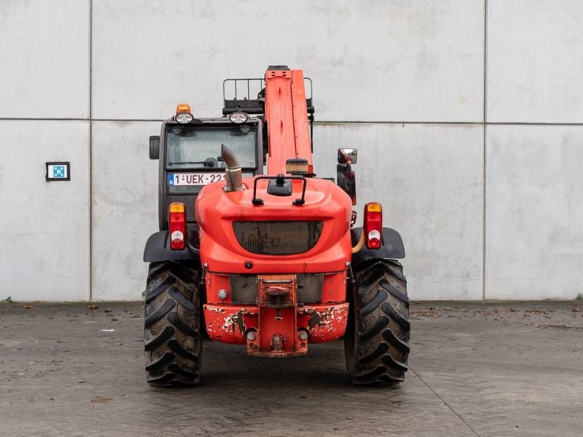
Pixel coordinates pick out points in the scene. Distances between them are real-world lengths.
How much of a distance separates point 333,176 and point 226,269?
7.15 meters

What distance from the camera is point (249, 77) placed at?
1424 centimetres

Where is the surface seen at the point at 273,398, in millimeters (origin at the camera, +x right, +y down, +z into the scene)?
(-148, 1483, 7264)

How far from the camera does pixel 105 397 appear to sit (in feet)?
24.0

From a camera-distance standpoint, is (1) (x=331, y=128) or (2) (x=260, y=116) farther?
(1) (x=331, y=128)

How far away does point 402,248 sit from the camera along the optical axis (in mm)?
7639

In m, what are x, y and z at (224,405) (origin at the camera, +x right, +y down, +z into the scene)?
(-0.53, 1.48, 6.95)

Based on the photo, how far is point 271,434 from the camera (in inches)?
241

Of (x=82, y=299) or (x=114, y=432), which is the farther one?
(x=82, y=299)

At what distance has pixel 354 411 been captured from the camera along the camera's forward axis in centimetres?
680

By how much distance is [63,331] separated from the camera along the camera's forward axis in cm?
1112

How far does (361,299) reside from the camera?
743 centimetres

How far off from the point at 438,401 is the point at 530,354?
2703mm

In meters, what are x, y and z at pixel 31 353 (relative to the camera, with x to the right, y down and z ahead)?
(-2.81, 1.46, 9.46)

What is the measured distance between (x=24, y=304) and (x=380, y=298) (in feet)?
26.3

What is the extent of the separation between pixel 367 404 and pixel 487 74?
28.6 ft

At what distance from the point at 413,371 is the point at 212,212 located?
2.71 meters

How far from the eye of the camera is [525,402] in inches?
282

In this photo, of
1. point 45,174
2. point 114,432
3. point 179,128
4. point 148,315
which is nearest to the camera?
point 114,432

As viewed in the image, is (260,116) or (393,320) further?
(260,116)

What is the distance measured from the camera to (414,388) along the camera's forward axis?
301 inches

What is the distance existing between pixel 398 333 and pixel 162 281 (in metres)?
2.04

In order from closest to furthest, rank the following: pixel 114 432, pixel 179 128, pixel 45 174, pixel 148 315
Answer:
pixel 114 432, pixel 148 315, pixel 179 128, pixel 45 174
